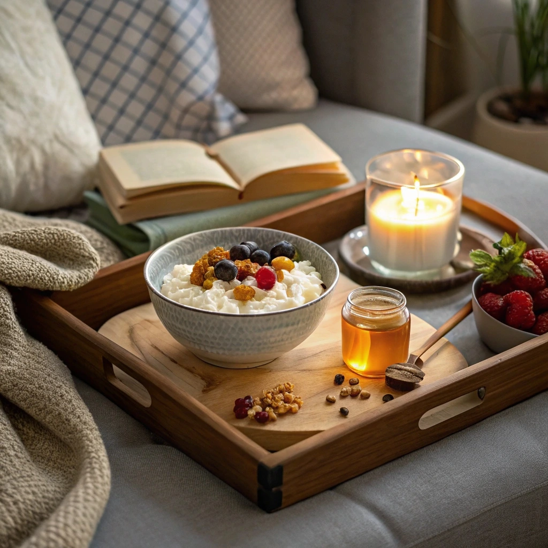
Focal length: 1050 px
Prompt: Could you tell me whether the white ceramic bowl at column 236, row 327 would fit into a gap 5.6 cm wide?
Response: No

Prompt: Decide: the green cloth napkin at column 185, row 222 or the cottage cheese at column 261, row 300, larger in actual size.
Response: Between the green cloth napkin at column 185, row 222 and the cottage cheese at column 261, row 300, the physically larger object is the green cloth napkin.

Prompt: From end to end, how long is the wooden board inside tray at column 284, row 368?
Response: At full length, the wooden board inside tray at column 284, row 368 measures close to 26.1 cm.

Prompt: Which one is closer to the lens, the stacked book at column 208, row 183 or the wooden board inside tray at column 284, row 368, in this image?
Response: From the camera's viewpoint, the closer of the stacked book at column 208, row 183 and the wooden board inside tray at column 284, row 368 is the wooden board inside tray.

Prompt: What's the biggest dimension of the stacked book at column 208, row 183?
Response: Along its longest axis, the stacked book at column 208, row 183 measures 23.9 cm.

